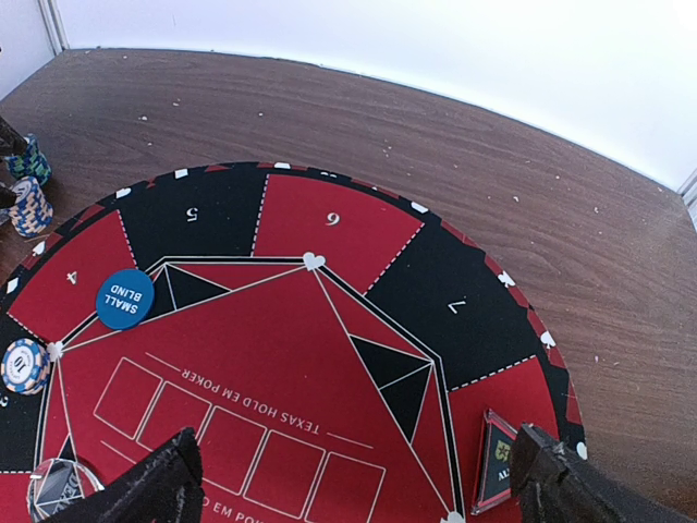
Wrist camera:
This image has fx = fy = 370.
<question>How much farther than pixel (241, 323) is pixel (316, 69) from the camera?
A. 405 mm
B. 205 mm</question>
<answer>B</answer>
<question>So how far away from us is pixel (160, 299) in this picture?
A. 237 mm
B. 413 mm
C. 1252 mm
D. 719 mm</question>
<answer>A</answer>
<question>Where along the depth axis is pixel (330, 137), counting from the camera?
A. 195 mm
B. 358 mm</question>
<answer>B</answer>
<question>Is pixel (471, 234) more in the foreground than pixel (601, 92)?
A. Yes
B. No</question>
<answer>A</answer>
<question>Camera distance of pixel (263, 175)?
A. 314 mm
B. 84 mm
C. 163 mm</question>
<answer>A</answer>
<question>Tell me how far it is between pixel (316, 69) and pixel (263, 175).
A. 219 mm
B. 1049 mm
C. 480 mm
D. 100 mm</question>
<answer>A</answer>
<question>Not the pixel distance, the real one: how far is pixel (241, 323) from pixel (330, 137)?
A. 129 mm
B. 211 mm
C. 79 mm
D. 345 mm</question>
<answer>B</answer>
